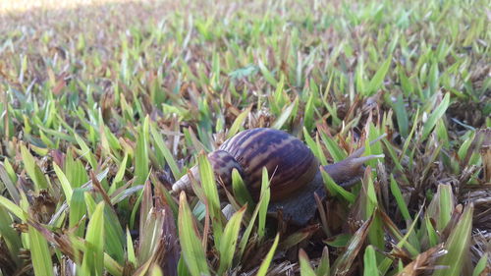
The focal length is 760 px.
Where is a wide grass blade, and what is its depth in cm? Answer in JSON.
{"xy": [94, 244], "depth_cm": 29.5}
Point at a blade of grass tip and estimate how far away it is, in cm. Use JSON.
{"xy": [211, 196], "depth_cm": 32.7}
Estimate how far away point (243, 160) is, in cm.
33.8
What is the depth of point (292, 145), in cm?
34.0
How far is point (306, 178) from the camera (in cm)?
34.3
